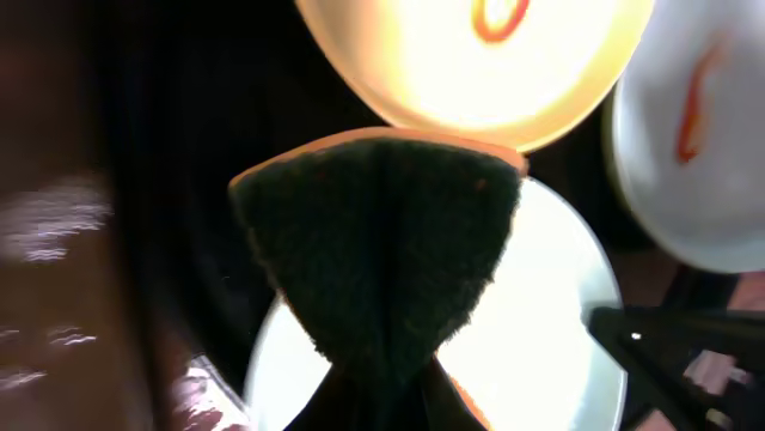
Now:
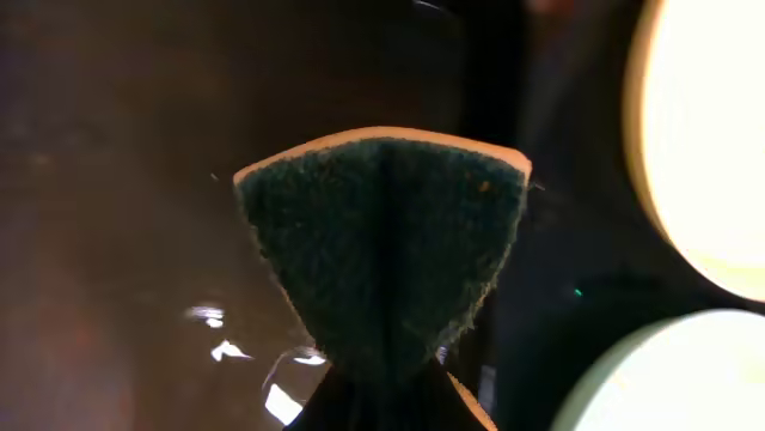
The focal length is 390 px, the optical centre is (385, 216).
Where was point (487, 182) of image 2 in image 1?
on the gripper
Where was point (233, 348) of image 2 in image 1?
out of view
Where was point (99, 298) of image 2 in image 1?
out of view
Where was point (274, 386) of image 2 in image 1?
out of view
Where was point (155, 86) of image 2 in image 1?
out of view
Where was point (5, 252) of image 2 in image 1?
out of view
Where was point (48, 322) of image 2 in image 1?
out of view
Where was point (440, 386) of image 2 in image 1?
on the gripper
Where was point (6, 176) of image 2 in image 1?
out of view
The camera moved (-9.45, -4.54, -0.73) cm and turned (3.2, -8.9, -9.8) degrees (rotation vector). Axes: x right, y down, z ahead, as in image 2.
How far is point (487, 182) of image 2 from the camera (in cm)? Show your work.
Same point in image 1: it moves with the camera, so can't triangulate
Depth: about 6.8 cm
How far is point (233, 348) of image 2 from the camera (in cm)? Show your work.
Same point in image 1: out of view, so can't triangulate
Depth: about 14.7 cm
